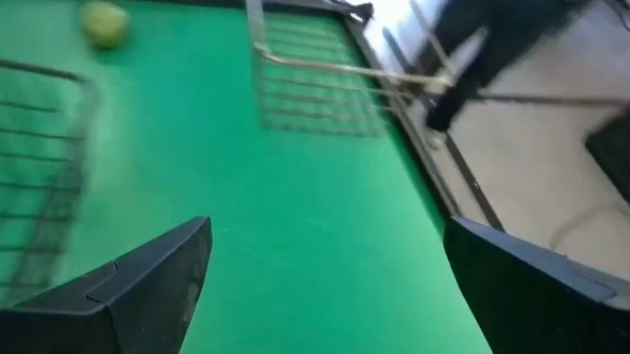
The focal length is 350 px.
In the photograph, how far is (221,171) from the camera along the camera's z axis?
0.374 meters

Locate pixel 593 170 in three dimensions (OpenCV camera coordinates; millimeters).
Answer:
(1829, -42, 2309)

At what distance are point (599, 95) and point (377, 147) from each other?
3.471 meters

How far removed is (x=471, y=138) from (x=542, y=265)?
2.195m

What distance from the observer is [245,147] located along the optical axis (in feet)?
1.317

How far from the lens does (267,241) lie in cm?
34.8

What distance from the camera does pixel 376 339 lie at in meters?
0.330

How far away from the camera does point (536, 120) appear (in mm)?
2428

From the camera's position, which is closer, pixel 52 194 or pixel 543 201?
pixel 52 194

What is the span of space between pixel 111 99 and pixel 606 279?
0.433 meters

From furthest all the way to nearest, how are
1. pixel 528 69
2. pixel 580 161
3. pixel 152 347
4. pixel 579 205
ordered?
pixel 528 69 > pixel 580 161 > pixel 579 205 > pixel 152 347

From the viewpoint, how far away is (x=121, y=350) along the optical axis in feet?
0.202

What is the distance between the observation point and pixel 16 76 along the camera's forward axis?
35.5cm

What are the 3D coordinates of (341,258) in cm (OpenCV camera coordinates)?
(2.7, 8.6, 36.4)

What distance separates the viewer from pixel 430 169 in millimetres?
461

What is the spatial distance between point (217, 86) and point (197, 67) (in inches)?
1.57

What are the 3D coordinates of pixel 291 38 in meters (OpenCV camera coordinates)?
(-0.038, -0.218, 0.545)

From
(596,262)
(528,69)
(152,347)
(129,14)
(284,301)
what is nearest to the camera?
(152,347)

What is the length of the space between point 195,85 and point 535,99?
2.846 m

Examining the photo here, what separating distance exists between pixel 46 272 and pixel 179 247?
26.9cm

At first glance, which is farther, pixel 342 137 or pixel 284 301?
pixel 342 137

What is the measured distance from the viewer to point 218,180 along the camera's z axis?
367mm

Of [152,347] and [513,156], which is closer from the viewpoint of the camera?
[152,347]
